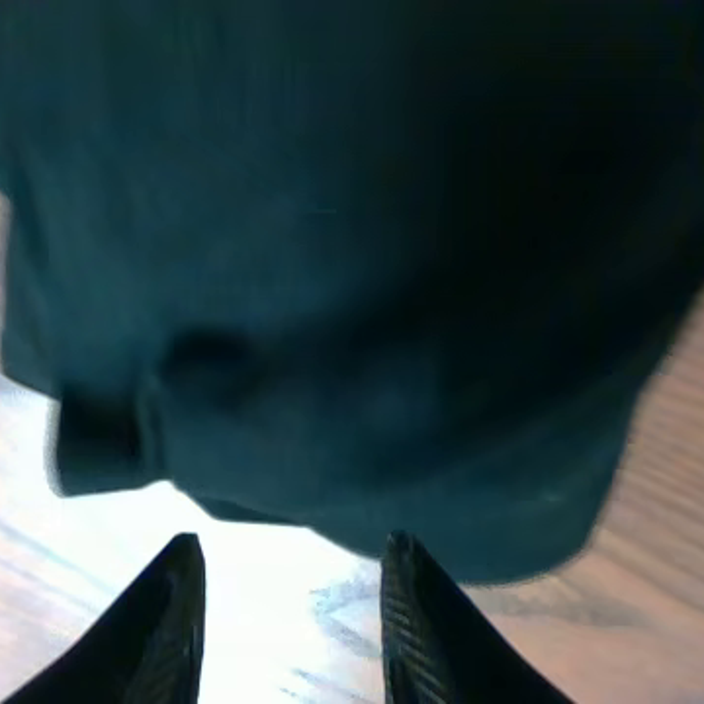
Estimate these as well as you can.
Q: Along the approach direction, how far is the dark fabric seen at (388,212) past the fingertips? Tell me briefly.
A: The dark fabric seen at (388,212) is 10.5 cm ahead.
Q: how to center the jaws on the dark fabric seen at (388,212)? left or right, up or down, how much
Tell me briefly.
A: I'd say 2.6 cm to the right and 3.2 cm up.
